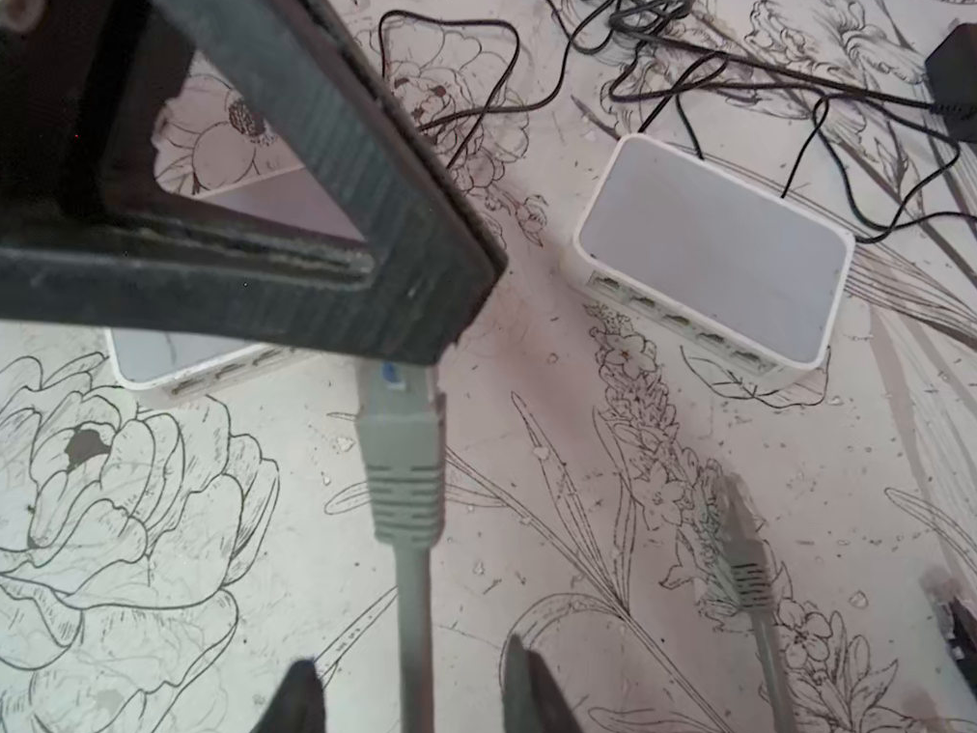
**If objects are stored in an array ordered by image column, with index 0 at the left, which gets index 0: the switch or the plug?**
The plug.

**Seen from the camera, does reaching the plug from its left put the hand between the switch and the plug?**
No.

